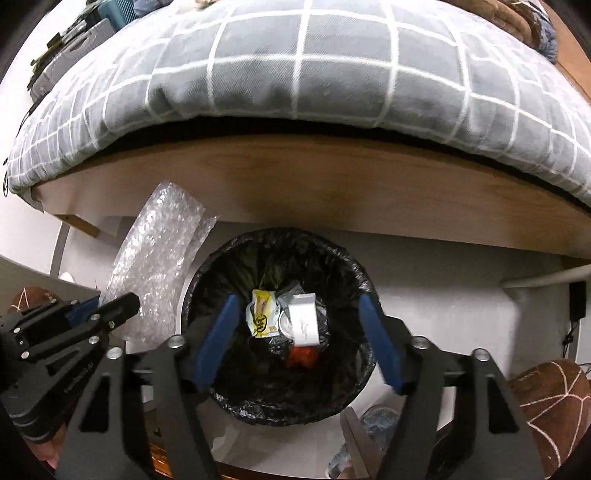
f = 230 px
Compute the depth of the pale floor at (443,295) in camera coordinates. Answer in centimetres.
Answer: Its depth is about 50.7 centimetres.
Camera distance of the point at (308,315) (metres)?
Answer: 0.411 metres, roughly.
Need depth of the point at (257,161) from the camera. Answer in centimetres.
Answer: Maybe 19.1 centimetres.
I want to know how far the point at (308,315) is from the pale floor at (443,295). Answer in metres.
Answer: 0.378 metres
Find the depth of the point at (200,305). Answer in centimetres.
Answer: Looks like 31.7 centimetres.
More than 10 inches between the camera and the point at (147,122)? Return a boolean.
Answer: False
